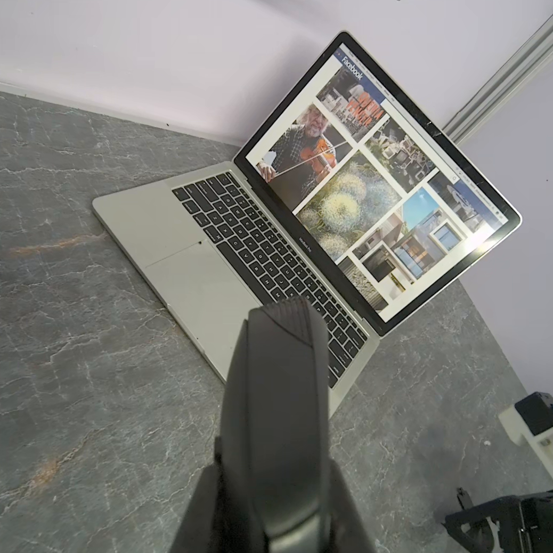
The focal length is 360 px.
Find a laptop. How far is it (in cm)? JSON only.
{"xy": [350, 211], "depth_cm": 46.2}
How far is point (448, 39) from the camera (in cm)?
57.5
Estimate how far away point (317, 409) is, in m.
0.07
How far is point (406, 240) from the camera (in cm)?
44.5
